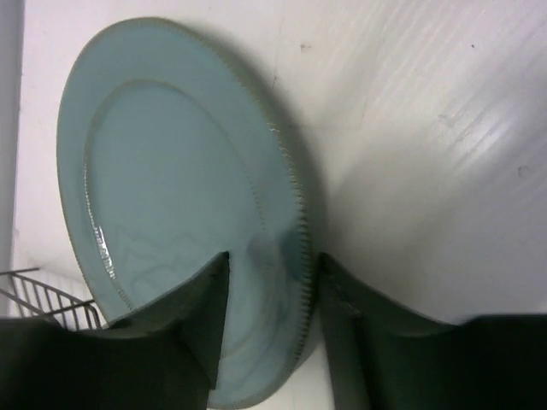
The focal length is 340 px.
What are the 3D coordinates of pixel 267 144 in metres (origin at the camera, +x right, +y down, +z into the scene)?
(-0.004, -0.025, 0.133)

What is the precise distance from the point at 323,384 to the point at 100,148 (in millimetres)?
199

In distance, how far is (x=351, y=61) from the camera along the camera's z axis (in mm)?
122

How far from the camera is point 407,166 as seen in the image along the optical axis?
119 millimetres

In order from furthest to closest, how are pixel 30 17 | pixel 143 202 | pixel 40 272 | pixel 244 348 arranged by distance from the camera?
pixel 40 272 > pixel 30 17 > pixel 143 202 > pixel 244 348

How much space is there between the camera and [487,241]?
108 millimetres

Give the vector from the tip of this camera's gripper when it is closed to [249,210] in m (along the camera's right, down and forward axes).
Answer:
(-0.011, -0.022, 0.003)

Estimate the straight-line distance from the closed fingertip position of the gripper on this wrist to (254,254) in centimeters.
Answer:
1.1

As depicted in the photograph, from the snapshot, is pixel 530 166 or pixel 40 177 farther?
pixel 40 177

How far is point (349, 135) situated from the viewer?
129mm

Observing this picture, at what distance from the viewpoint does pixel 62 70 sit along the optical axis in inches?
9.89

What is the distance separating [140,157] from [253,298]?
0.108 meters

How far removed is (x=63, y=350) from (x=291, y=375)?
0.464ft

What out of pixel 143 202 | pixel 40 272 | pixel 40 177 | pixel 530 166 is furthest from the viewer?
pixel 40 272

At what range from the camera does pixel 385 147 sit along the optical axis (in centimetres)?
12.2

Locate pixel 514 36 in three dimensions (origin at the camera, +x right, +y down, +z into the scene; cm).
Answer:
(6.7, -4.8, 9.4)

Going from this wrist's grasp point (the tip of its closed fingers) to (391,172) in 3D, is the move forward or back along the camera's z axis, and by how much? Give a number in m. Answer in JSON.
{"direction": "back", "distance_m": 0.026}

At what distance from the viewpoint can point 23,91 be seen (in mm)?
305

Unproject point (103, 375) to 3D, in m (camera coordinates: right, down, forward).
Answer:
(-0.025, 0.024, 0.048)

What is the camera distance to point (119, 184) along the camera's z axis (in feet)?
0.724

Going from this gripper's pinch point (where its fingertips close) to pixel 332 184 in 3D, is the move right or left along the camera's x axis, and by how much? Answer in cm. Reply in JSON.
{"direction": "right", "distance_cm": 2.4}

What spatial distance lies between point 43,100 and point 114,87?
143mm

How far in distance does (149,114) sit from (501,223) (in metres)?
0.169

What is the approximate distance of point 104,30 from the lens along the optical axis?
0.177 meters

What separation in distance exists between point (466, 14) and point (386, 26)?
2.4cm

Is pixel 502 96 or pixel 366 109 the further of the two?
pixel 366 109

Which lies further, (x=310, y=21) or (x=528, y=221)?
(x=310, y=21)
